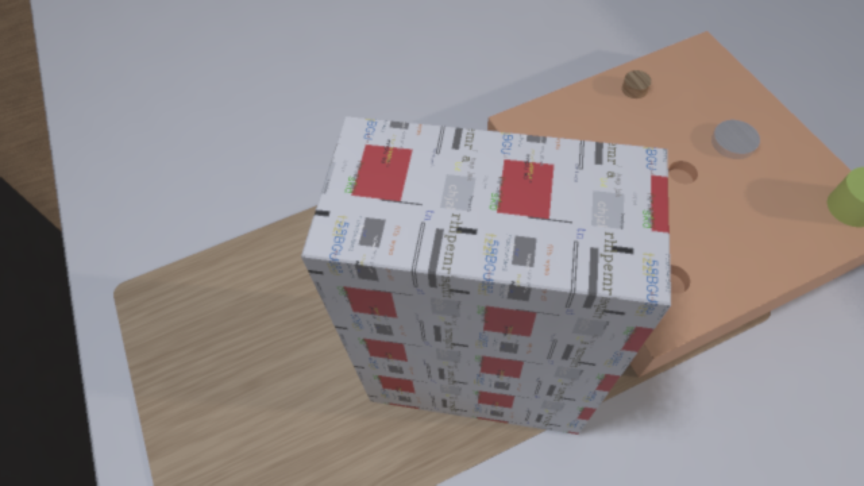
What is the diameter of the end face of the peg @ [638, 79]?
2.0 centimetres
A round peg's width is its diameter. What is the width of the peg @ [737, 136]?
3.1 centimetres
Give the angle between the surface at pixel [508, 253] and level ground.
0°
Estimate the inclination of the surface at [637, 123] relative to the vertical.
90°
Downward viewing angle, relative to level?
60°
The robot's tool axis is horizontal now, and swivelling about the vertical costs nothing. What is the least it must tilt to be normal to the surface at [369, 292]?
0°
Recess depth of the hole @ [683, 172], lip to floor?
1.0 centimetres
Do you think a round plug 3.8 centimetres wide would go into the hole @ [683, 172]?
No
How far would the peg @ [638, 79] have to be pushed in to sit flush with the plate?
1.0 centimetres
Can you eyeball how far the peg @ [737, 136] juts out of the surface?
0.7 centimetres
